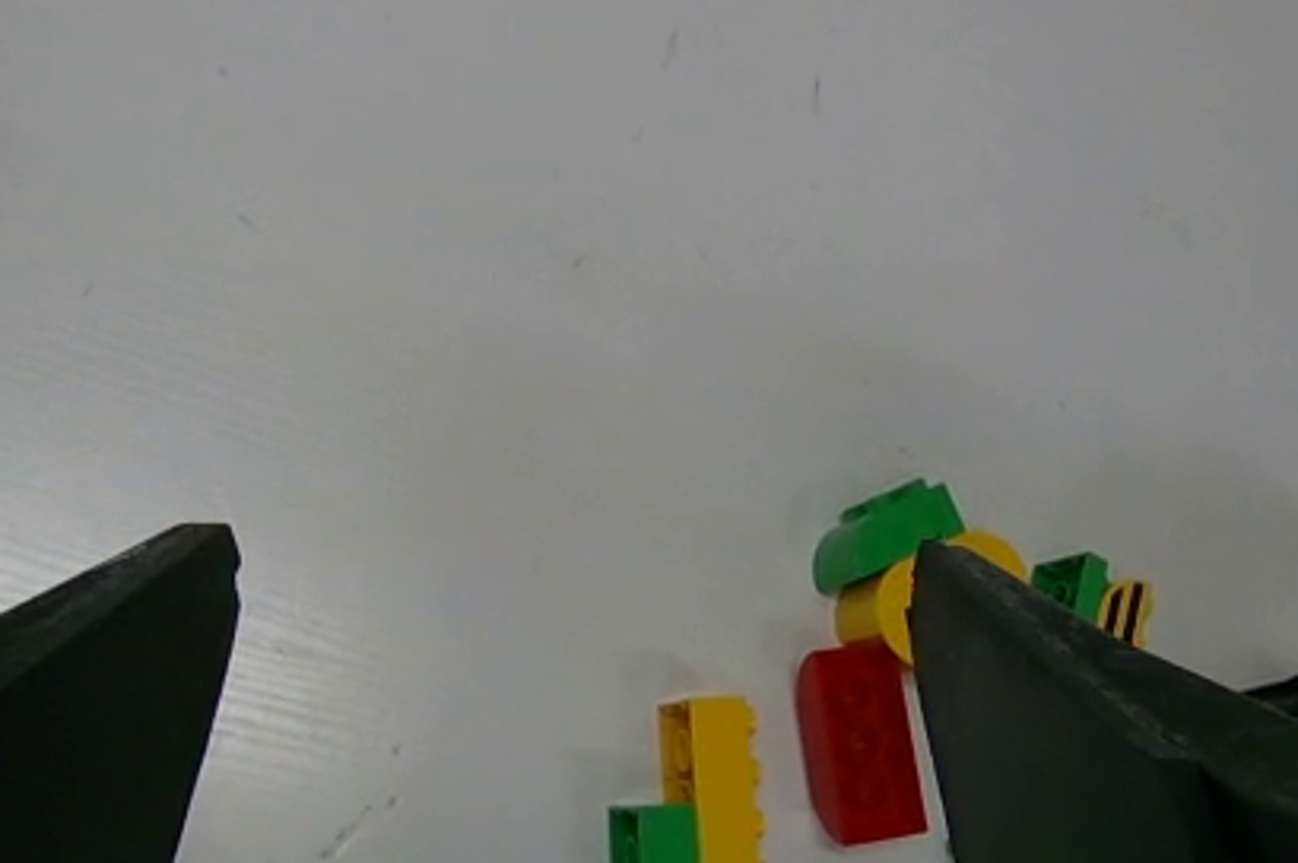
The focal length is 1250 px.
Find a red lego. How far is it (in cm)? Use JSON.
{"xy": [852, 715], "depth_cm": 41.5}
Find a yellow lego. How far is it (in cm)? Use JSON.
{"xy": [712, 769], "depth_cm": 38.5}
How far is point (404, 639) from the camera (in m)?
0.40
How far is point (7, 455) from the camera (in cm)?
37.8
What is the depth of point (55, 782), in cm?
10.3
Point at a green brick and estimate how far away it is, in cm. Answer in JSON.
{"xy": [1077, 579], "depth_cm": 45.1}
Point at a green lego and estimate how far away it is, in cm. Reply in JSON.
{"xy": [880, 531], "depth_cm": 42.6}
